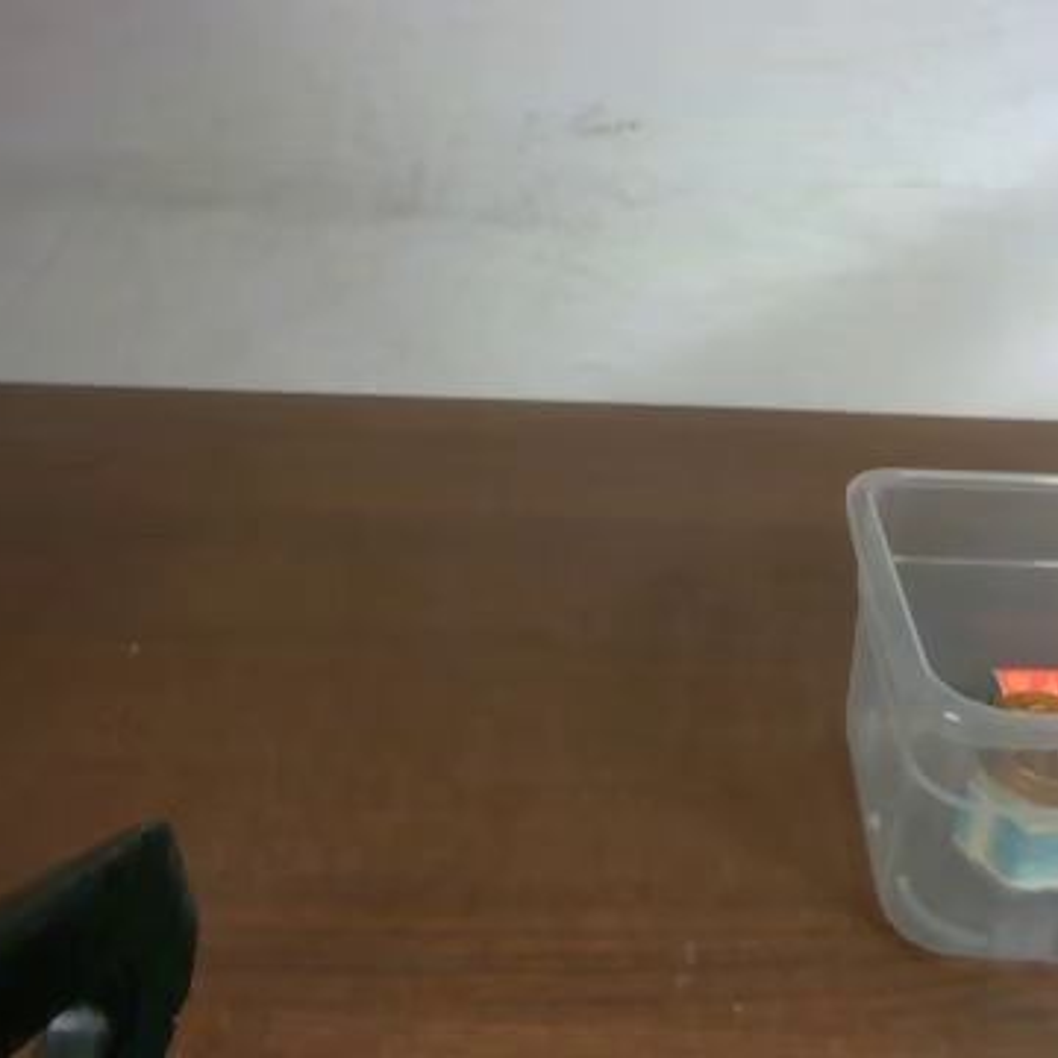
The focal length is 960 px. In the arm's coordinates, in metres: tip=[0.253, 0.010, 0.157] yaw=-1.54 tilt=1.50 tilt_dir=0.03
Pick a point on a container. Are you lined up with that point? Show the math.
Container: at (1027, 571)
Going straight down, the gripper lands: below the picture
Gap right in the picture ≈ 0.138 m
Gap up in the picture ≈ 0.230 m
Picture right, in the arm's axes = (cos(yaw), sin(yaw)) = (cos(-1.54), sin(-1.54)) = (0.031, -1.000)
Picture up, in the arm's axes = (-sin(yaw), cos(yaw)) = (1.000, 0.031)
Move = gap right · picture right + gap up · picture up = 0.138 · (0.031, -1.000) + 0.230 · (1.000, 0.031) = (0.234, -0.131) m
Goal = tip + move = (0.253, 0.010) + (0.234, -0.131) = (0.487, -0.121) m
Length of the move = √(0.234² + (-0.131)²) = 0.268 m
Lined up (within 0.02 m)? 0.268 ≥ 0.02, so no
